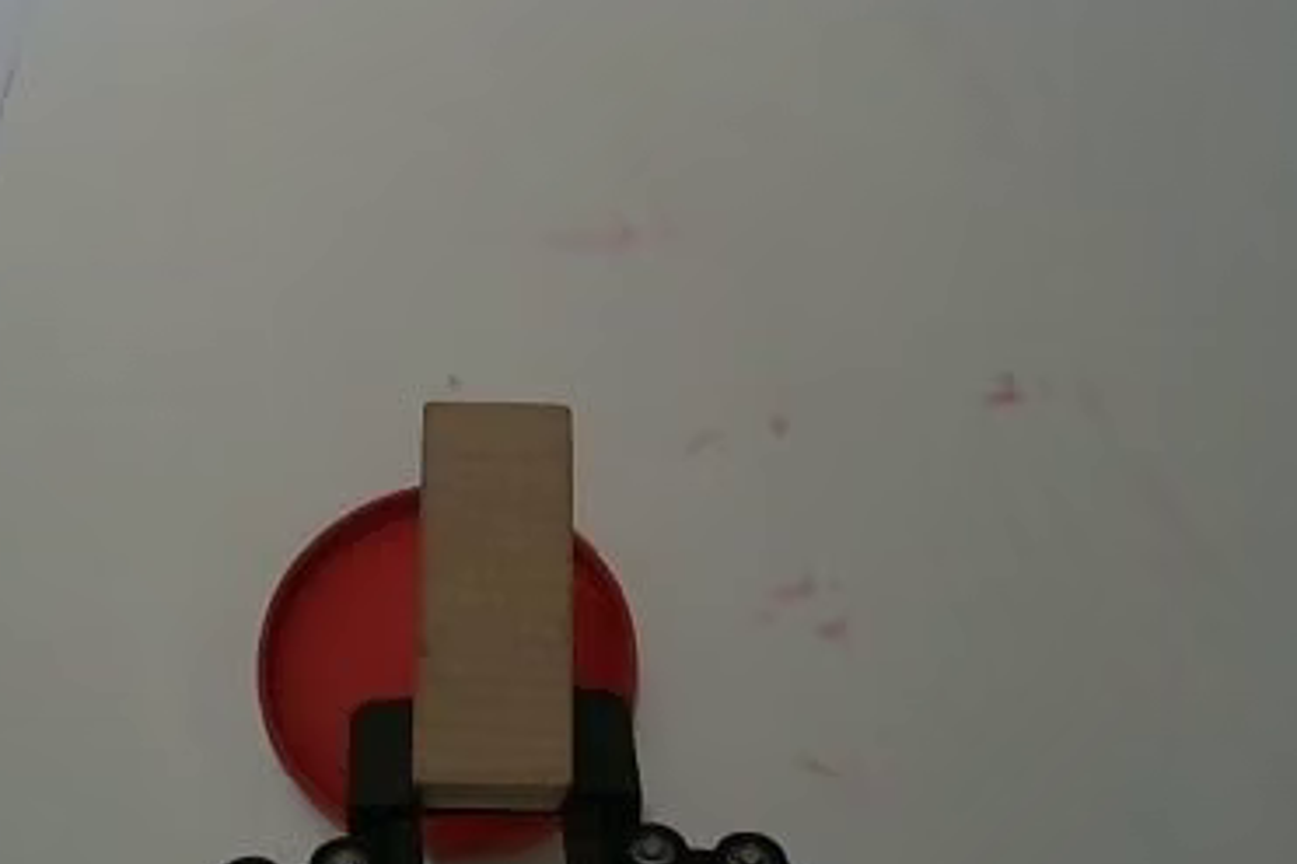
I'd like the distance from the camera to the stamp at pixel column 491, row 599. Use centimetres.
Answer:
16.3 centimetres
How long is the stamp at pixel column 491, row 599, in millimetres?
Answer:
48 millimetres
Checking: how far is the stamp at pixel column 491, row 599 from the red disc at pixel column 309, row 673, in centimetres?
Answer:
7.8 centimetres
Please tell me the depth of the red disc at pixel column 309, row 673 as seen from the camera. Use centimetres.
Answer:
23.1 centimetres
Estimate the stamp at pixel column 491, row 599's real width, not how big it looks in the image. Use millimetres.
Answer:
19 millimetres
